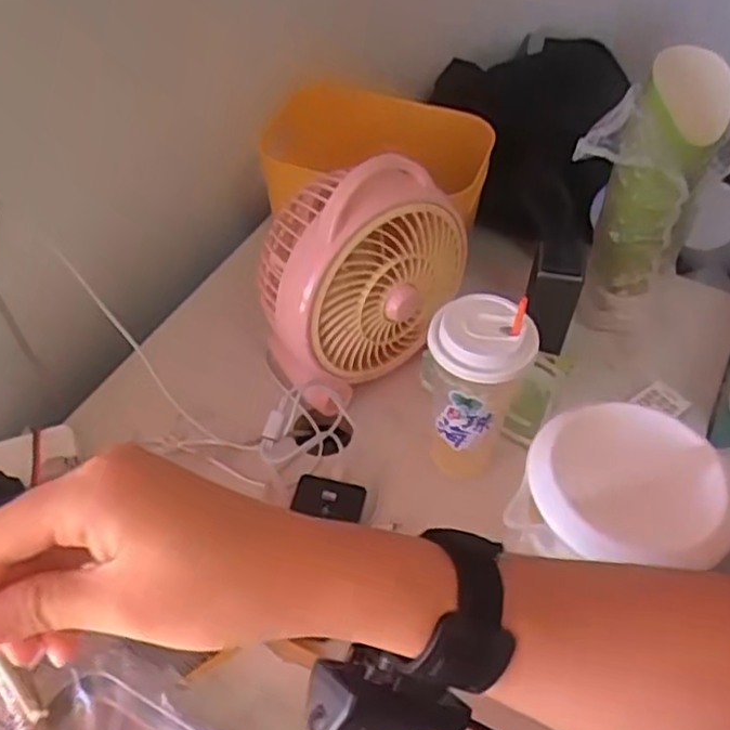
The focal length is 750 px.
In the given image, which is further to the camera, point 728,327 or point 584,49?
point 584,49

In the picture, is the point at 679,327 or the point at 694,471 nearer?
the point at 694,471

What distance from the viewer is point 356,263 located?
0.677 m

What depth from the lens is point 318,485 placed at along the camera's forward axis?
0.712m

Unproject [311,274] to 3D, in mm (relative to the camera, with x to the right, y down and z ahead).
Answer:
(-48, -82, 677)

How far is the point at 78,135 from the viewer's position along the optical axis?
3.546ft

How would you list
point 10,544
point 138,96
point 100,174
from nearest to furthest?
point 10,544 → point 138,96 → point 100,174

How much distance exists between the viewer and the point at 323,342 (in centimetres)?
70.9

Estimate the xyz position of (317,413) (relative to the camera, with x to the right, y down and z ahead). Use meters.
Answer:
(-0.050, 0.051, 0.794)

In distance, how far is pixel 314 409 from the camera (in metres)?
0.793

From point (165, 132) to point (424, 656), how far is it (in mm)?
920

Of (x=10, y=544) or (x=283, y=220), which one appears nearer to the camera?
(x=10, y=544)

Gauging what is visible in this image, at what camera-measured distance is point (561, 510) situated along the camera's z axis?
0.455m

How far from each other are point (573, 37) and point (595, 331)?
451 mm

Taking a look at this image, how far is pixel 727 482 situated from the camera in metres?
0.475

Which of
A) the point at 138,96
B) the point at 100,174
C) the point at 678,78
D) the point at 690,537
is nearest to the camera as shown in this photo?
the point at 690,537

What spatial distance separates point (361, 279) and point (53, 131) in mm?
644

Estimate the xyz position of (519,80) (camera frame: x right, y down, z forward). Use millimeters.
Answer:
(207, -382, 1012)

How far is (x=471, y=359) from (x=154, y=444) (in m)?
0.349

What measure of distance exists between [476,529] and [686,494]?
0.909 ft

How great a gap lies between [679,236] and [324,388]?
40.2cm

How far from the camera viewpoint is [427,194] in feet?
2.314

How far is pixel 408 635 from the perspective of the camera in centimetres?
28.0
